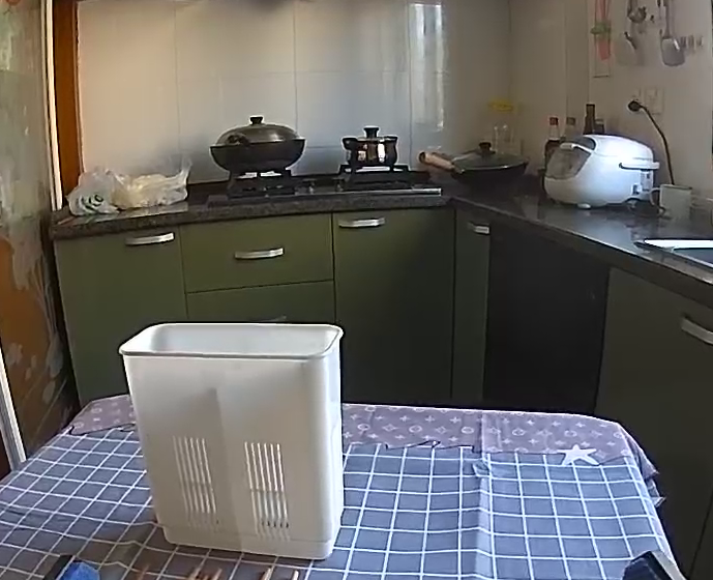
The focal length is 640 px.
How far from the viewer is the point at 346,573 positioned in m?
0.407

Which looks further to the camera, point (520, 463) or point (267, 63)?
point (267, 63)

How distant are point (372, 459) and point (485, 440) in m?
0.113

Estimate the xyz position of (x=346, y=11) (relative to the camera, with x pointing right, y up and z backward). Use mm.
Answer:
(-39, 1103, -2353)

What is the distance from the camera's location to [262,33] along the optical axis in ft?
7.559

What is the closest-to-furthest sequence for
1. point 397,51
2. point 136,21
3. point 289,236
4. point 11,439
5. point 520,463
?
point 520,463 → point 11,439 → point 289,236 → point 136,21 → point 397,51

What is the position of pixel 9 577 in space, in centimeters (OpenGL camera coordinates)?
(-26.3, -20.6, -39.2)

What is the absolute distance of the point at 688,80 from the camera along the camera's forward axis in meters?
1.605

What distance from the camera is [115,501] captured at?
0.501 m

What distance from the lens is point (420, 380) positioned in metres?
2.184

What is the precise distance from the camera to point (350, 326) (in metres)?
2.072

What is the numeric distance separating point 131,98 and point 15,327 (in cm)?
111.9

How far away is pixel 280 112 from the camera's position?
93.71 inches

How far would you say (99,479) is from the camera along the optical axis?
21.08 inches

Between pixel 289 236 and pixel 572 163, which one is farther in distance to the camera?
pixel 289 236

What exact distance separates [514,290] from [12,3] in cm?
162.0

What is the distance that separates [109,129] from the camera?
2.252 meters

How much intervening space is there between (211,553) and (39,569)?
137mm

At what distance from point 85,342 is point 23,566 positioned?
63.75 inches

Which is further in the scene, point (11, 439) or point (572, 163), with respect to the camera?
point (572, 163)

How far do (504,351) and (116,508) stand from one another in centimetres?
138.9

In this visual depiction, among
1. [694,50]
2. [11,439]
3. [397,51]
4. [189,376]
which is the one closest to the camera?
[189,376]

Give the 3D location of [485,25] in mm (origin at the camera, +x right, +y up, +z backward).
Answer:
(529, 1118, -2472)
